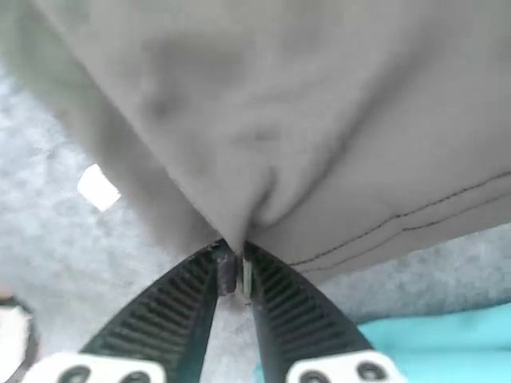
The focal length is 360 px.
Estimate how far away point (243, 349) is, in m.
0.193
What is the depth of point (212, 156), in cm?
13.3
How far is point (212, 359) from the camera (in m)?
0.200
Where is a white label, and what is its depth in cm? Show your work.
Position in the image: (98, 188)
Edge pixels: (83, 174), (113, 203)
Span in pixels = sqrt((113 - 83)^2 + (203 - 174)^2) = 42 px
Physical span: about 1.7 cm
Depth = focal length * physical span / span in pixels = 360 * 1.7 / 42 = 14.6 cm
